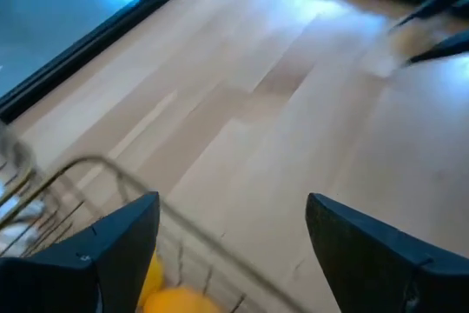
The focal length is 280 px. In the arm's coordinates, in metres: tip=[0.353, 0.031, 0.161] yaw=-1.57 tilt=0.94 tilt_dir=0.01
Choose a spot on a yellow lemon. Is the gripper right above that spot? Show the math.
Yellow lemon: pixel (155, 276)
Spot straight below the gripper: (217, 288)
Offset right in the image ≈ -0.053 m
Offset up in the image ≈ 0.003 m
Image right, in the arm's axes = (cos(yaw), sin(yaw)) = (cos(-1.57), sin(-1.57)) = (0.001, -1.000)
Image up, in the arm's axes = (-sin(yaw), cos(yaw)) = (1.000, 0.001)
Move = offset right × image right + offset up × image up = -0.053 × (0.001, -1.000) + 0.003 × (1.000, 0.001) = (0.003, 0.053) m
Goal = tip + move = (0.353, 0.031) + (0.003, 0.053) = (0.356, 0.084) m
Length of the move = √(0.003² + 0.053²) = 0.053 m
Lined up (within 0.02 m)? 0.053 ≥ 0.02, so no
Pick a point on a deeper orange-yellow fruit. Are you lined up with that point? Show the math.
Deeper orange-yellow fruit: pixel (175, 300)
Spot straight below the gripper: (217, 288)
Offset right in the image ≈ -0.033 m
Offset up in the image ≈ -0.017 m
Image right, in the arm's axes = (cos(yaw), sin(yaw)) = (cos(-1.57), sin(-1.57)) = (0.001, -1.000)
Image up, in the arm's axes = (-sin(yaw), cos(yaw)) = (1.000, 0.001)
Move = offset right × image right + offset up × image up = -0.033 × (0.001, -1.000) + (-0.017) × (1.000, 0.001) = (-0.017, 0.033) m
Goal = tip + move = (0.353, 0.031) + (-0.017, 0.033) = (0.336, 0.064) m
Length of the move = √((-0.017)² + 0.033²) = 0.037 m
Lined up (within 0.02 m)? 0.037 ≥ 0.02, so no
